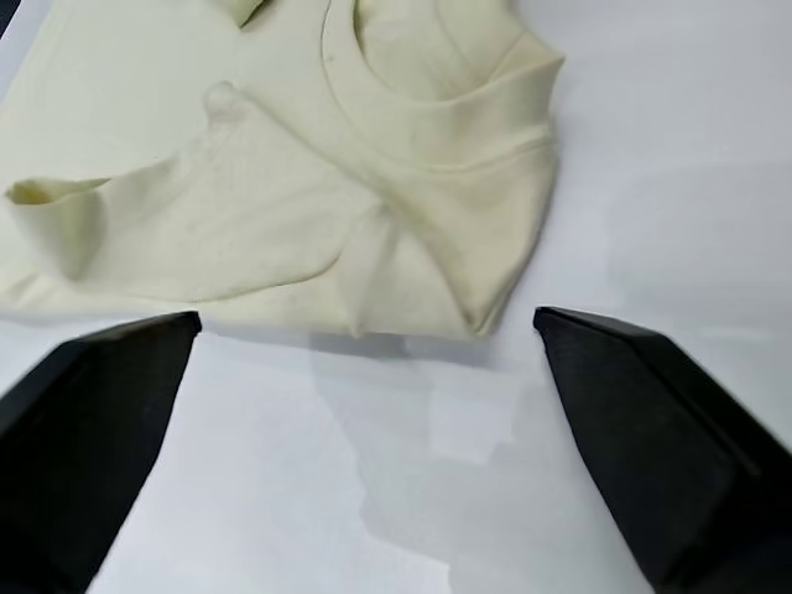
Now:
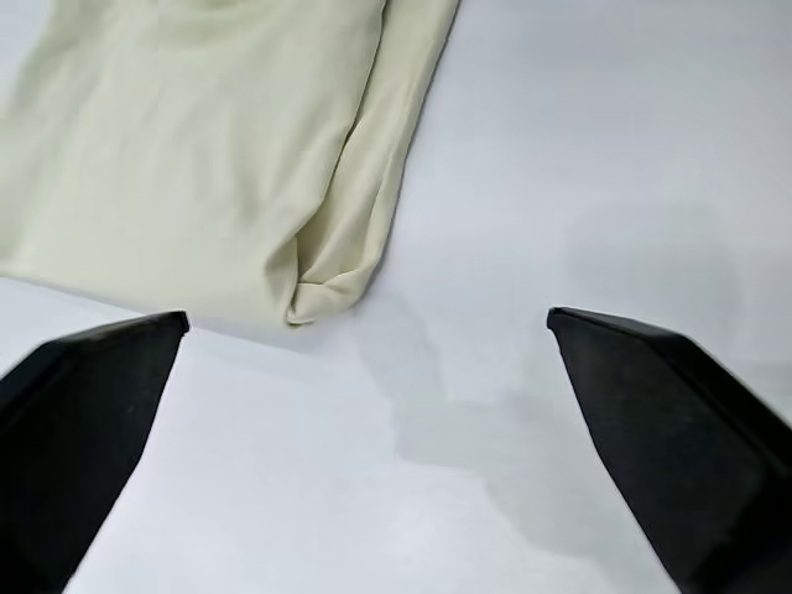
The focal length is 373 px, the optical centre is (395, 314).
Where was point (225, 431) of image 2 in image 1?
hidden
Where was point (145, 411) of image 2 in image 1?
on the gripper
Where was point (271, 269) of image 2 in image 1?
moved
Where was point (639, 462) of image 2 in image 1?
on the gripper
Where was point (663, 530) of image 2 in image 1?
on the gripper
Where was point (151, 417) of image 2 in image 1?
on the gripper
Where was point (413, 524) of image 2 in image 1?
out of view
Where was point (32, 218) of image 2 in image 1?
out of view
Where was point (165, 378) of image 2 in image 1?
on the gripper
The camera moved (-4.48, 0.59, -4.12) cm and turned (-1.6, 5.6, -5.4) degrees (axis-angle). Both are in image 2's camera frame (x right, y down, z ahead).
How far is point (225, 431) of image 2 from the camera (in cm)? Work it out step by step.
Match in image 1: hidden, so can't triangulate
Estimated depth ≈ 17.3 cm
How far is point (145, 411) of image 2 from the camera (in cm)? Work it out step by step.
Match in image 1: it moves with the camera, so can't triangulate
Estimated depth ≈ 8.4 cm
